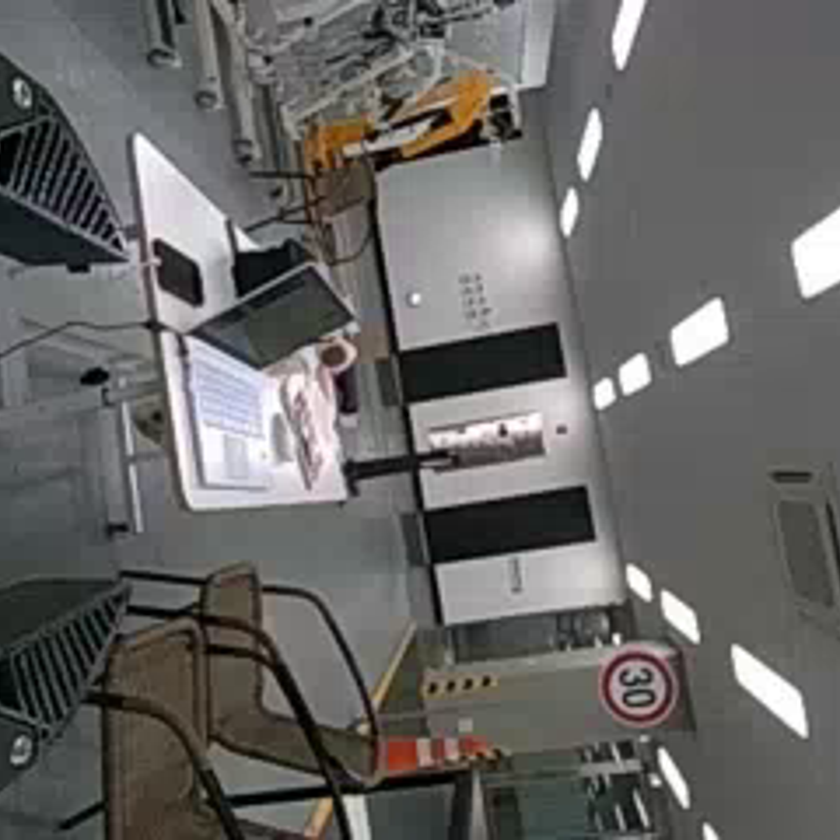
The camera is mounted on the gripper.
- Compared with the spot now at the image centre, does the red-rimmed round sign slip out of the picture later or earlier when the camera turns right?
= later
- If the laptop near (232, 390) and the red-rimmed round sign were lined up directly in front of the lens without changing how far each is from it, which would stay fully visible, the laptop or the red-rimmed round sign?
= the laptop
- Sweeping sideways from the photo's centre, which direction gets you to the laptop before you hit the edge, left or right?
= left
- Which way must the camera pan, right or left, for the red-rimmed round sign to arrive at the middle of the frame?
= right
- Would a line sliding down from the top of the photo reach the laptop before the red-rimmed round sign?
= yes
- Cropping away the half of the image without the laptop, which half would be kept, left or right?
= left
